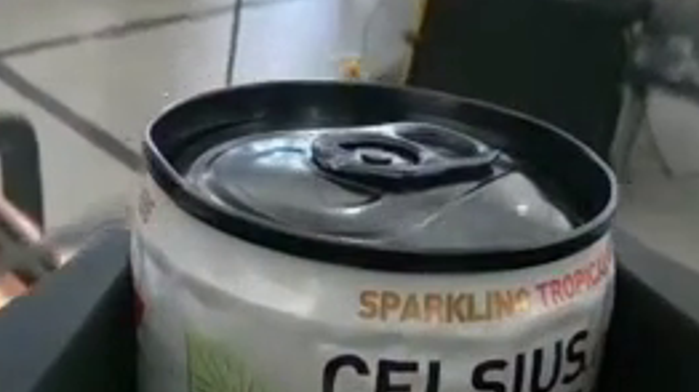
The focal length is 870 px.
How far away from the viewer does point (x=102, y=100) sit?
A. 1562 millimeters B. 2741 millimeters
B.
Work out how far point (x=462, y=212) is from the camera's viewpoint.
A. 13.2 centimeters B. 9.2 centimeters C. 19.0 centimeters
B.
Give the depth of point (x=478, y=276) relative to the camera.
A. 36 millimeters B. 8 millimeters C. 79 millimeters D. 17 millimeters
C.
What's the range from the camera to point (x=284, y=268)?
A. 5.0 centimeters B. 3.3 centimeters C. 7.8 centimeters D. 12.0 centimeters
C.
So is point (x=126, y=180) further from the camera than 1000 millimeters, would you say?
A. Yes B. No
A.
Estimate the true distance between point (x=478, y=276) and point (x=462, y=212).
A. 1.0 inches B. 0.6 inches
B.
